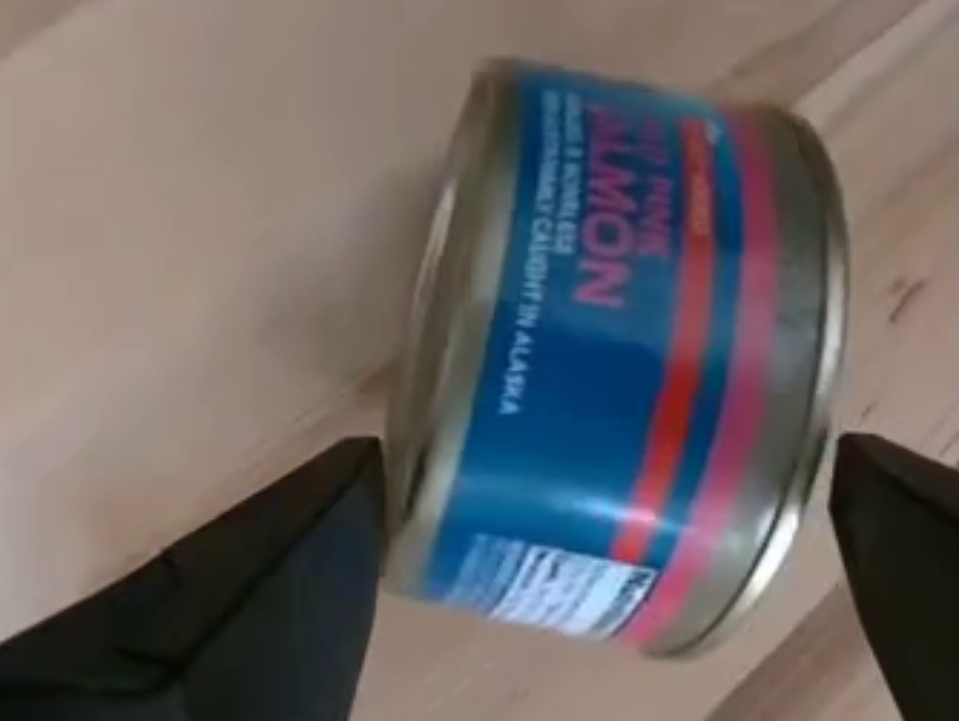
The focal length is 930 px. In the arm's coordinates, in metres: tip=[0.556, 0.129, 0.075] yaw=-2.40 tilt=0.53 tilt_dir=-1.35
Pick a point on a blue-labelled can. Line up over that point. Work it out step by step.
Blue-labelled can: pixel (621, 360)
Going straight down, the gripper lands at: (623, 470)
Error right in the image ≈ -0.001 m
Error up in the image ≈ 0.013 m
Image right, in the arm's axes = (cos(yaw), sin(yaw)) = (cos(-2.40), sin(-2.40)) = (-0.737, -0.675)
Image up, in the arm's axes = (-sin(yaw), cos(yaw)) = (0.675, -0.737)
Move = error right × image right + error up × image up = -0.001 × (-0.737, -0.675) + 0.013 × (0.675, -0.737) = (0.010, -0.009) m
New position = tip + move = (0.556, 0.129) + (0.010, -0.009) = (0.566, 0.120) m
Length of the move = √(0.010² + (-0.009)²) = 0.013 m
Already lined up (within 0.02 m)? 0.013 < 0.02, so yes
